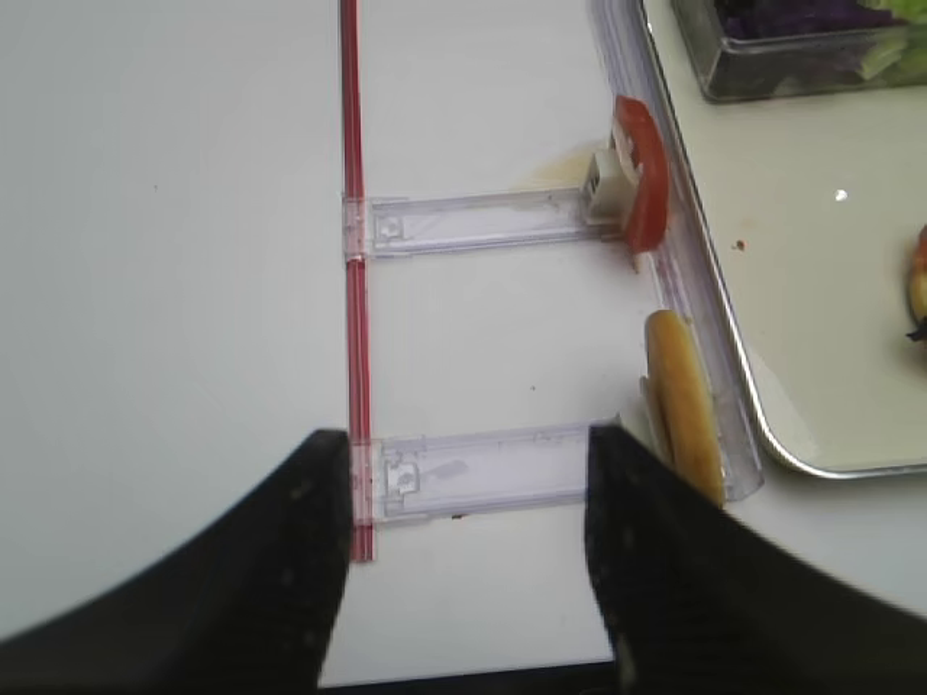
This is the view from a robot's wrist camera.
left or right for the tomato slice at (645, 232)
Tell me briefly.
In this image, the tomato slice at (645, 232) sits on the gripper's right.
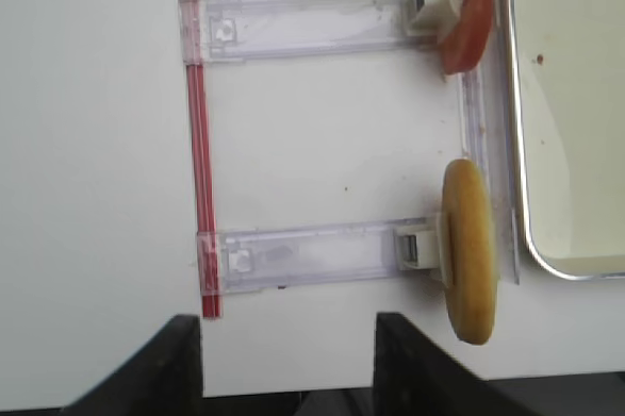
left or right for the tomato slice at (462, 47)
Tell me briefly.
In this image, the tomato slice at (462, 47) sits on the gripper's right.
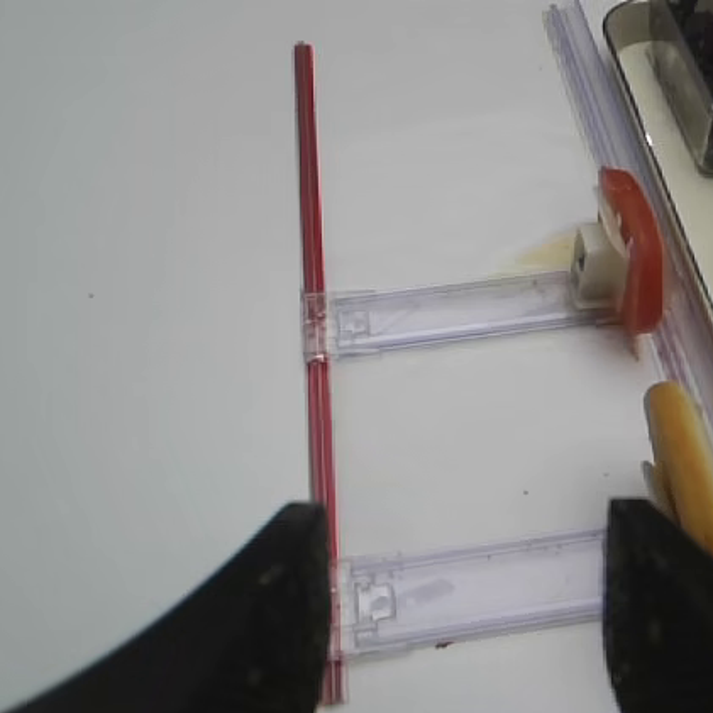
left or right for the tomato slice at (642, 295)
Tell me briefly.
In this image, the tomato slice at (642, 295) sits on the gripper's right.
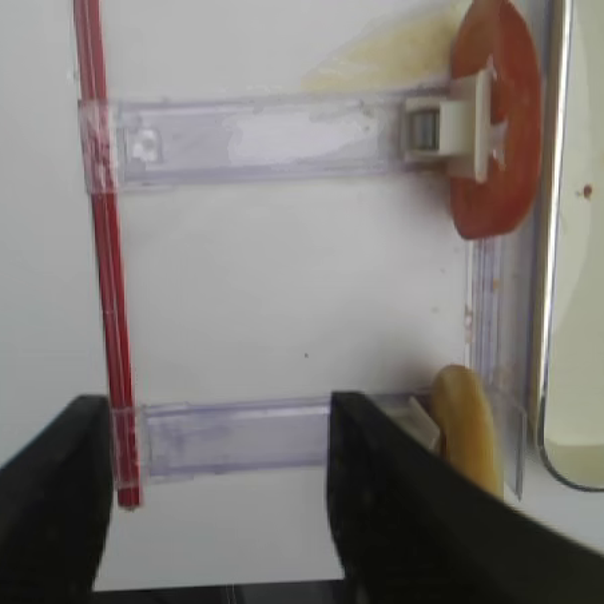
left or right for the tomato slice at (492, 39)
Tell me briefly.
In this image, the tomato slice at (492, 39) sits on the gripper's right.
